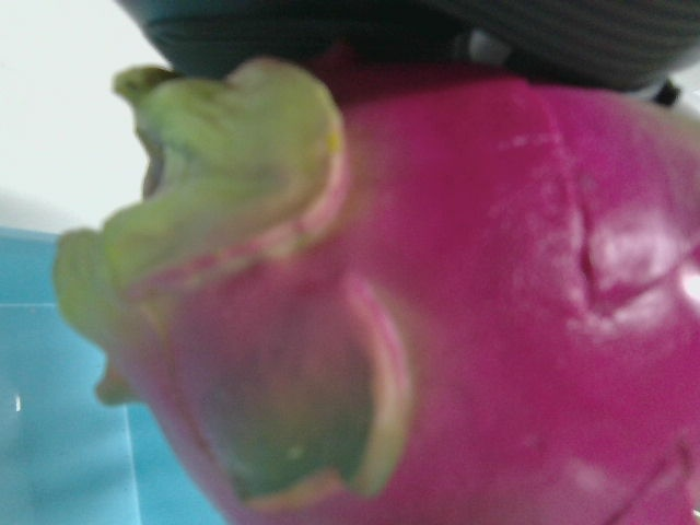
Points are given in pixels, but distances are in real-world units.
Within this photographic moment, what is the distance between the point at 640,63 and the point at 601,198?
0.019m

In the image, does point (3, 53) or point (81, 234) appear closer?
point (81, 234)

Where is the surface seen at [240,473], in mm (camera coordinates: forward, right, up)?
(78, -17, -33)

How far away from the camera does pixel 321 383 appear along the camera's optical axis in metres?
0.073

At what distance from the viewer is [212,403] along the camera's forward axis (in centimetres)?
7.7

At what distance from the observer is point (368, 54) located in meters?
0.079

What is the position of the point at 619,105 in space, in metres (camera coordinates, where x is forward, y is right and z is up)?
(0.076, 0.040, 0.023)

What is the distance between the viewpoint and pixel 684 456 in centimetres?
7.3

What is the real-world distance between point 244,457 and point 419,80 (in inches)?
2.51

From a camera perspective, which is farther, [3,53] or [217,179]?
[3,53]

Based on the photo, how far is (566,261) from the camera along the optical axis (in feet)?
0.228

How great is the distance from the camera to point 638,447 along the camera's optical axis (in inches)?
2.80

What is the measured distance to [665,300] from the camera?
72mm

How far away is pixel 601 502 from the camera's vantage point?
72mm

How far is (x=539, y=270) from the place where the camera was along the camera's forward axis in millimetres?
70

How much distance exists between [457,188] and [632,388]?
0.122 feet

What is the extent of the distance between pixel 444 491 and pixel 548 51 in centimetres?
6.3

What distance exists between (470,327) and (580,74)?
0.040 m

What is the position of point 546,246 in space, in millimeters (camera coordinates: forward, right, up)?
(70, 27, 2)

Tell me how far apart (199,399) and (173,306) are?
0.049 ft
